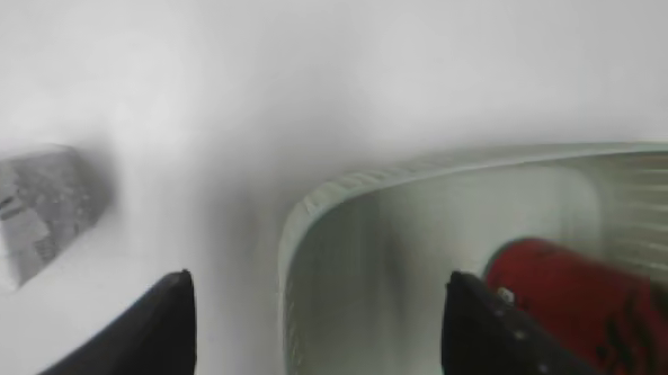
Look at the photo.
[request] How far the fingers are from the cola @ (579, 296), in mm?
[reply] approx. 155 millimeters
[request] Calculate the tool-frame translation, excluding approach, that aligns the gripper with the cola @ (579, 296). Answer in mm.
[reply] right 108 millimeters and down 59 millimeters
